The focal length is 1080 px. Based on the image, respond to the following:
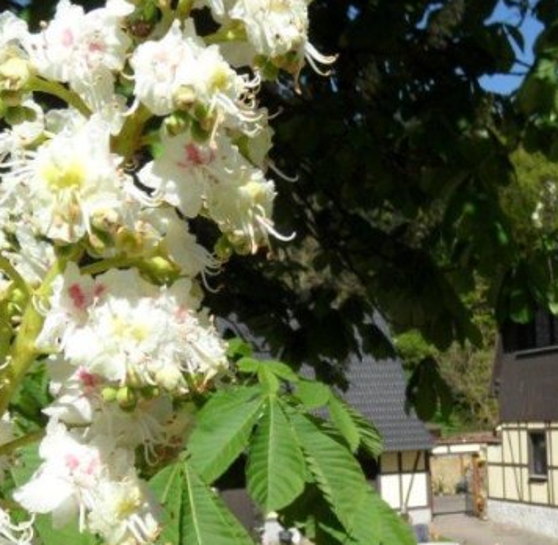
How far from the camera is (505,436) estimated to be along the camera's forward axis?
24772mm

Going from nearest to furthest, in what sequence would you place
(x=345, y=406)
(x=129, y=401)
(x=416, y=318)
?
1. (x=129, y=401)
2. (x=345, y=406)
3. (x=416, y=318)

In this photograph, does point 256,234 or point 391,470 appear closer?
point 256,234

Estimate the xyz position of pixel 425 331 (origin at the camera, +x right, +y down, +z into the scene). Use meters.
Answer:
(0.67, 0.27, 4.89)

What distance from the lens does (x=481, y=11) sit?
5.17 meters

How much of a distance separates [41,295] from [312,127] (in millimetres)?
3906

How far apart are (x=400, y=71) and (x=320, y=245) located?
3.28 ft

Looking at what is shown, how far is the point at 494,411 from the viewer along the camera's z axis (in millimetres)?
37461

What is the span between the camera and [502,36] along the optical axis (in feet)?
16.9

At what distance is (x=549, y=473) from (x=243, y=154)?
23.1 m

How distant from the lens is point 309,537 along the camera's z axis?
223 cm

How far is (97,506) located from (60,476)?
43 mm

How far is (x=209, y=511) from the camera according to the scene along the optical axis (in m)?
1.68

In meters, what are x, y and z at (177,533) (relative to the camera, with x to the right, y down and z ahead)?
(-0.16, 0.41, 1.66)

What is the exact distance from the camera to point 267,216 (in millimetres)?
1046

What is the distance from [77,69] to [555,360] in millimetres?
22247

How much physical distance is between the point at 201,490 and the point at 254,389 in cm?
68

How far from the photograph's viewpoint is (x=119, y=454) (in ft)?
3.08

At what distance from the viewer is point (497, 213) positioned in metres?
4.51

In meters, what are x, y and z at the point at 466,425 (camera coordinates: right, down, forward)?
(6.66, 5.43, 37.85)

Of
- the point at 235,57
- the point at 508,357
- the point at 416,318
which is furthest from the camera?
the point at 508,357

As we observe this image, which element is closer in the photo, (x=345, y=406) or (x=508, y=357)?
(x=345, y=406)

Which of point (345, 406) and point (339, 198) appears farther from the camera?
point (339, 198)
